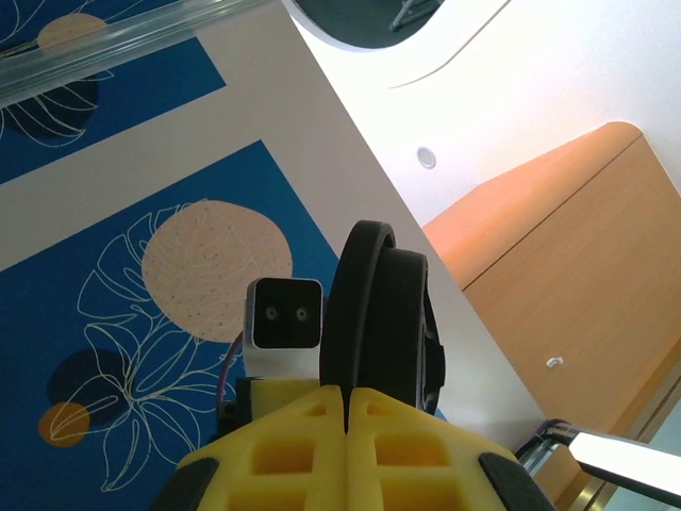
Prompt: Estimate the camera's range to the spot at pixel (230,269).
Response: It's 69.8 cm away.

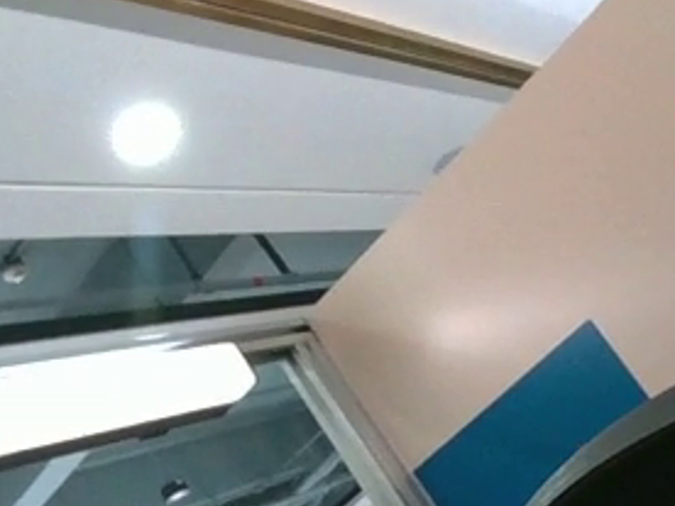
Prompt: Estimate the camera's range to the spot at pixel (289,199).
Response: It's 312.0 cm away.

